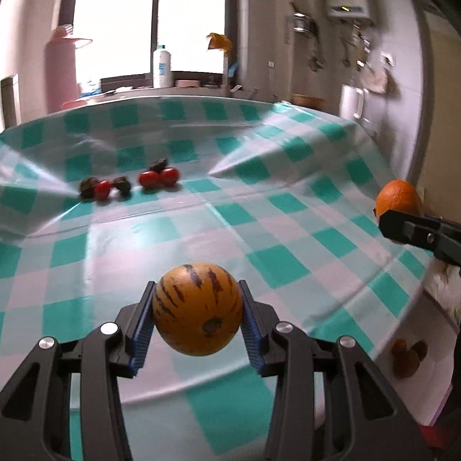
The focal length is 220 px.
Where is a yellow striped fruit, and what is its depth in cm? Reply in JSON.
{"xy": [198, 300], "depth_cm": 8.9}
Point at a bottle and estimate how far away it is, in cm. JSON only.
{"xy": [162, 58], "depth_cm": 83.3}
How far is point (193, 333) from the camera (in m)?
0.088
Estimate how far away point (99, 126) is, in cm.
40.1
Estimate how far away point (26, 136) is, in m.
0.340
